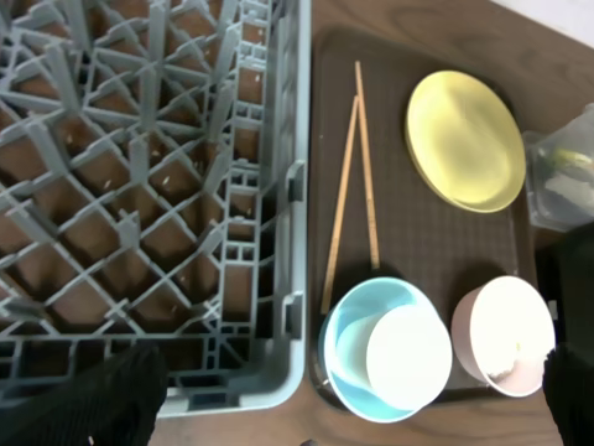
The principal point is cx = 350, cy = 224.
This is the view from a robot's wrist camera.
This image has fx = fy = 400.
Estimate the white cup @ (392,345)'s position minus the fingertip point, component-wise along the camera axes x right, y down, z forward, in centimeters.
(3.3, 5.9, 21.0)
